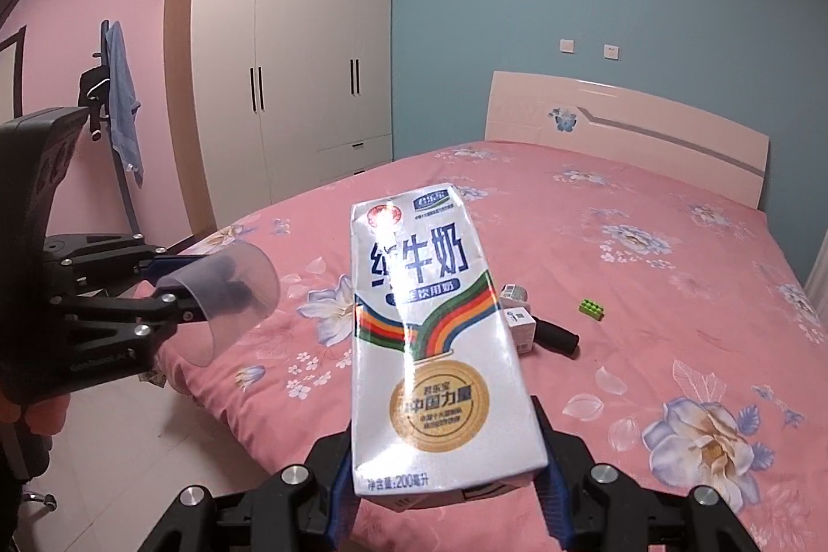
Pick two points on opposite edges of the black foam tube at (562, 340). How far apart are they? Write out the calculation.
Actual span ≈ 6.8 cm
Opposite edges: (535, 330), (577, 346)
Span in pixels = sqrt((577 - 535)^2 + (346 - 330)^2) = 45 px
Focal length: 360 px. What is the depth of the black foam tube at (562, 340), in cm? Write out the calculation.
Distance from the camera = focal length * actual span / span in pixels = 360 * 6.8 / 45 = 54.4 cm
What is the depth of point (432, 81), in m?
2.190
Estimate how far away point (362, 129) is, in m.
2.343
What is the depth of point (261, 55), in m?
1.412
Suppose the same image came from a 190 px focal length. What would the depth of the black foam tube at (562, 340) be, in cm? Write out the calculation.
Distance from the camera = focal length * actual span / span in pixels = 190 * 6.8 / 45 = 28.7 cm
